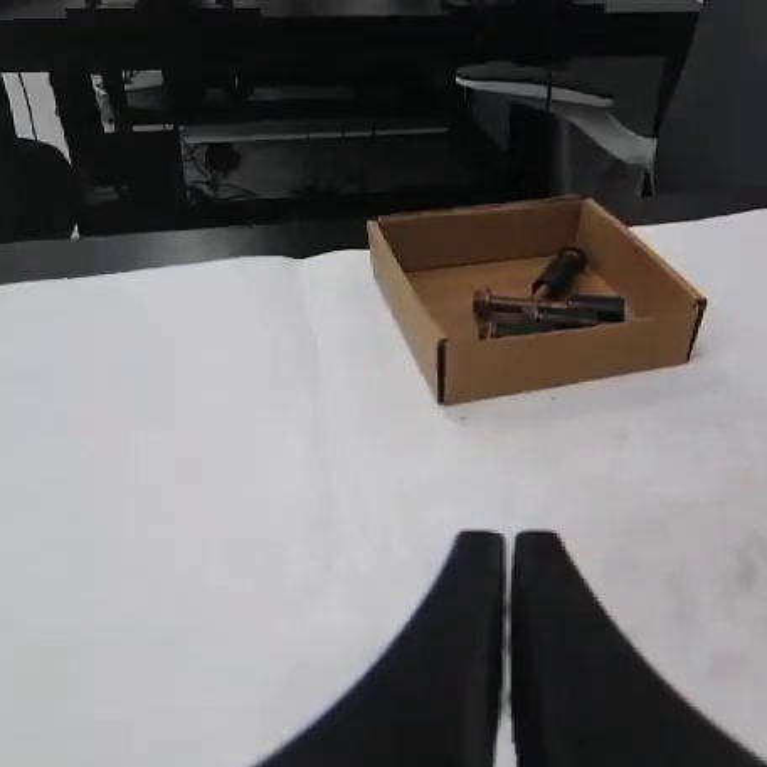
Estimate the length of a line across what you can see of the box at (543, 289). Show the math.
Actual size ≈ 16.0 cm
Edge pixels: (394, 314), (671, 268)
Apparent size = √((671 - 394)² + (314 - 268)²) = 281 px
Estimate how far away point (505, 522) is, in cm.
35.3
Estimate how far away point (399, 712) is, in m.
0.072
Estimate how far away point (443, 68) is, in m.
1.321
